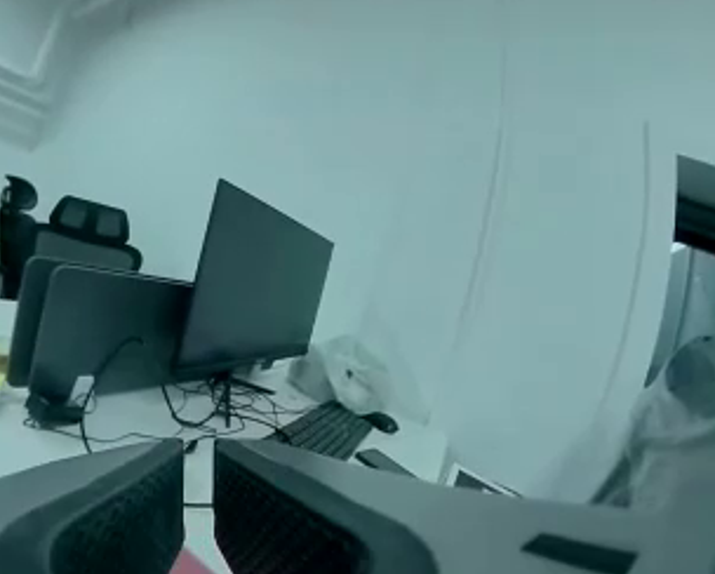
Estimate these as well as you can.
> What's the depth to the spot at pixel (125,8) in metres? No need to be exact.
About 2.0 m.
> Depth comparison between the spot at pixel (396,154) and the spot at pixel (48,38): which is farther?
It's the spot at pixel (48,38).
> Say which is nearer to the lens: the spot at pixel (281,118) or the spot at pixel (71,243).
It looks like the spot at pixel (71,243) is nearer.
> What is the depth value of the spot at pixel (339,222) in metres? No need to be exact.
I'd say 1.4 m.
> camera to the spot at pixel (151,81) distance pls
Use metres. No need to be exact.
I'd estimate 1.8 m.
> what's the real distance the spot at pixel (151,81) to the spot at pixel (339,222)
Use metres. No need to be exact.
~1.7 m
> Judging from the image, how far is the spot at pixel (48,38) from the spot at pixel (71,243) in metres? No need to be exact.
Best guess: 2.2 m.
